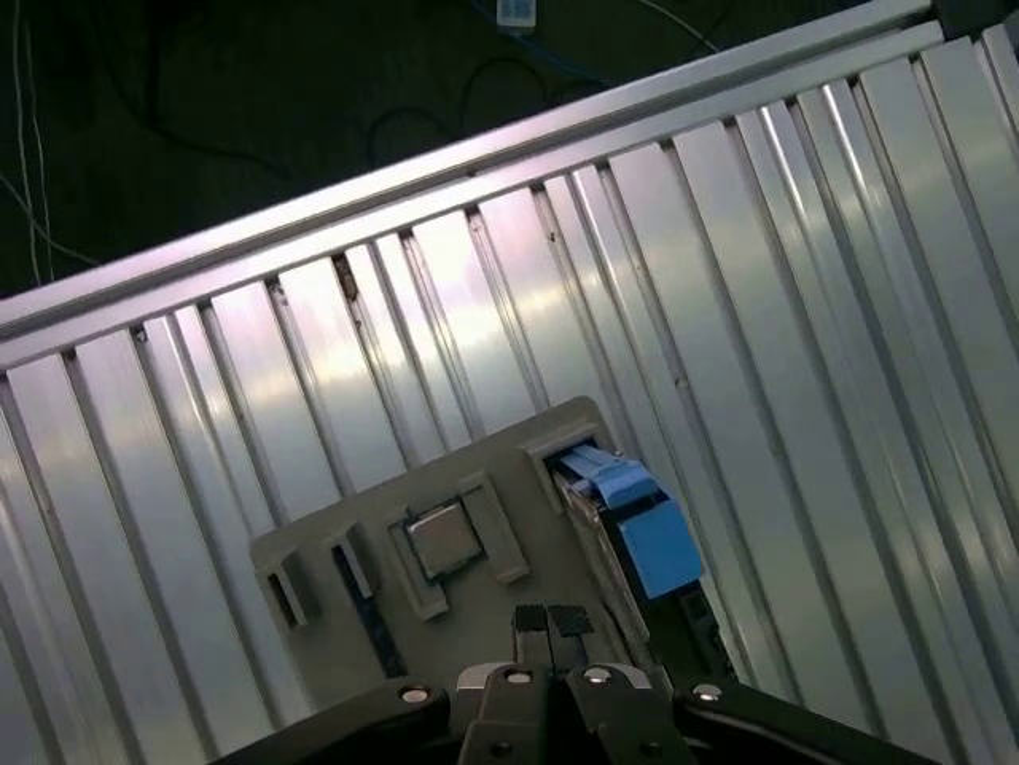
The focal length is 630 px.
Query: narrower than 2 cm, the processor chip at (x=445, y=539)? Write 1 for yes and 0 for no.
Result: 0
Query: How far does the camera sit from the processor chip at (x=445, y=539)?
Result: around 33.7 cm
